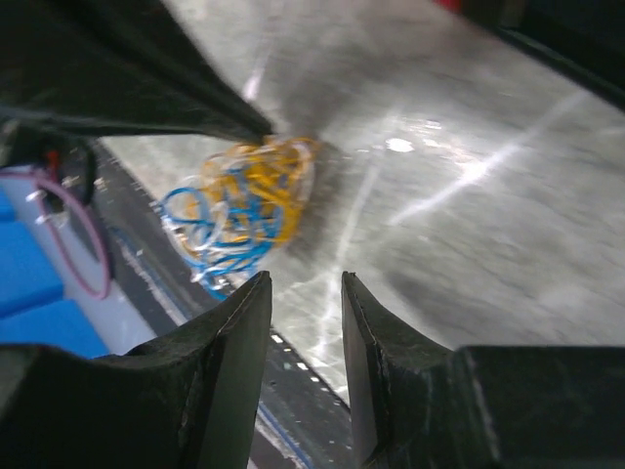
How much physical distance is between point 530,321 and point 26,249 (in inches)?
21.93

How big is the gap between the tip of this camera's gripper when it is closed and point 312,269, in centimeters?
4.9

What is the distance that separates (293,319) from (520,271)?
0.125 metres

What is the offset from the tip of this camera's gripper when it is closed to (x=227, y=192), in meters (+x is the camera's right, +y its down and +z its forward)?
(-0.035, -0.036, 0.018)

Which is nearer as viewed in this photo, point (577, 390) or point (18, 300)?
point (577, 390)

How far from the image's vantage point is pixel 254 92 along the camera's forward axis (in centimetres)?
19.3

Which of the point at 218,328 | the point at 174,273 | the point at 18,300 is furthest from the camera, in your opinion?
the point at 18,300

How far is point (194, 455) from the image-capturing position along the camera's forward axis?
0.230 feet

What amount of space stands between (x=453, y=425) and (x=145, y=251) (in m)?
0.314

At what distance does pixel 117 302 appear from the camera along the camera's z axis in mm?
369

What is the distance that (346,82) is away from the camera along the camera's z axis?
159mm

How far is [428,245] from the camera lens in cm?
15.4

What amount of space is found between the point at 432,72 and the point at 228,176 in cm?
9.2

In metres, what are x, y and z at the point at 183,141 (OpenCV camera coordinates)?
(-0.087, -0.058, 0.243)

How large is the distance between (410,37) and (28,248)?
0.530 m

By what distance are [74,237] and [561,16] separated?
1.475 feet

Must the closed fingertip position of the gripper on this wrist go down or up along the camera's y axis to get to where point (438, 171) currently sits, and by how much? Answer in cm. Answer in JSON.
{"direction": "up", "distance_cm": 4.1}

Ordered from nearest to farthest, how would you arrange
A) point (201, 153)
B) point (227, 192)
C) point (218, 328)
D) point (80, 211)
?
point (218, 328)
point (227, 192)
point (201, 153)
point (80, 211)

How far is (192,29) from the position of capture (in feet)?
0.694

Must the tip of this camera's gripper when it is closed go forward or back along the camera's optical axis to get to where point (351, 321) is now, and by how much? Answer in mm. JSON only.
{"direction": "back", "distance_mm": 33}

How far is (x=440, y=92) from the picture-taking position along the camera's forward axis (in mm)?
136

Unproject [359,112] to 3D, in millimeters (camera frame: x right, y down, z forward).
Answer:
(17, -50, 159)

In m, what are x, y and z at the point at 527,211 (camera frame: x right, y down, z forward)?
(0.070, -0.007, 0.128)

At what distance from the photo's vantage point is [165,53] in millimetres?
106

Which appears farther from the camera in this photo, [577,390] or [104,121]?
[104,121]

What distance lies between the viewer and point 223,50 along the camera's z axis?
0.201 m

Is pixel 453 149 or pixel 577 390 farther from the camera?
pixel 453 149
